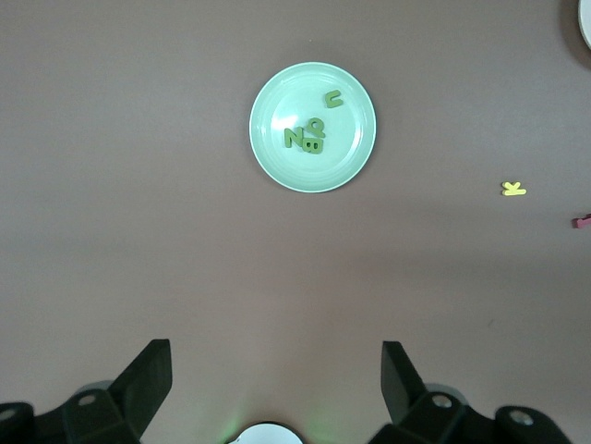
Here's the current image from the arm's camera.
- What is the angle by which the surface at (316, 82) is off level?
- approx. 14°
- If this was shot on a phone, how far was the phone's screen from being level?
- approx. 11°
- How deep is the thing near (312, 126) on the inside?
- approx. 15 mm
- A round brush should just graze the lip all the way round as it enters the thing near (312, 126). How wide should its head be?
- approx. 187 mm
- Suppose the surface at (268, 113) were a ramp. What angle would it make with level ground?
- approx. 18°
